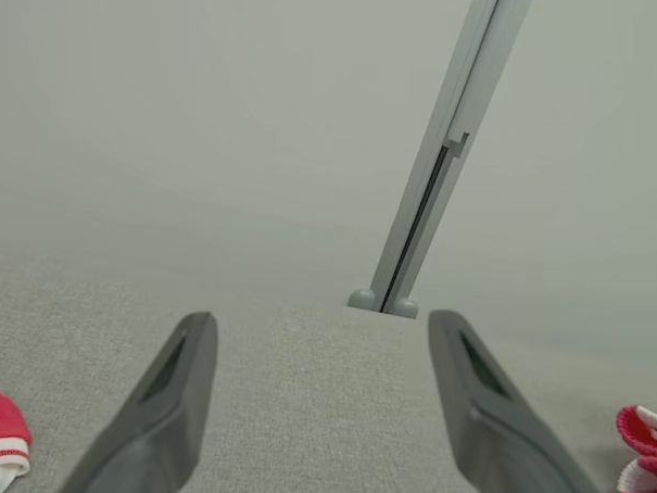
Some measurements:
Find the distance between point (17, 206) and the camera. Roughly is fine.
705 mm

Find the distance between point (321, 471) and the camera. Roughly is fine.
264 mm

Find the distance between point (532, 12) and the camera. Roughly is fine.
695 mm

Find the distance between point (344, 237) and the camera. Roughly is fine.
777 mm

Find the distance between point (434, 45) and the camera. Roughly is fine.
695 mm

